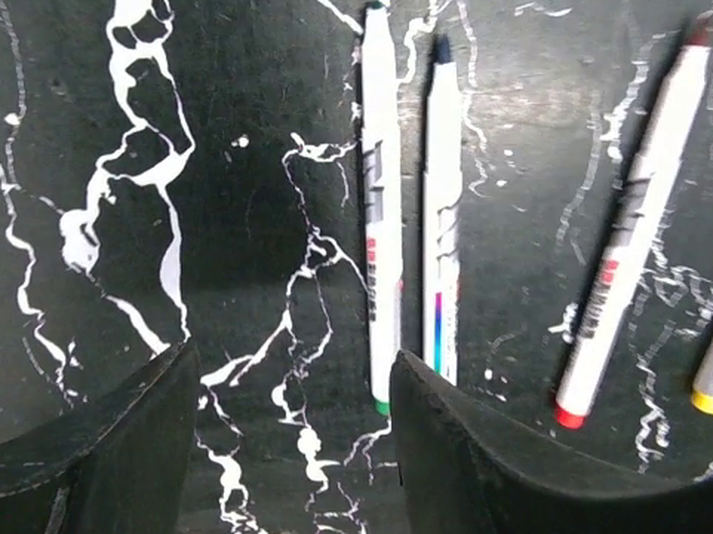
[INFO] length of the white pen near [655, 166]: 13.3 centimeters
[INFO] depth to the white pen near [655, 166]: 16.0 centimeters
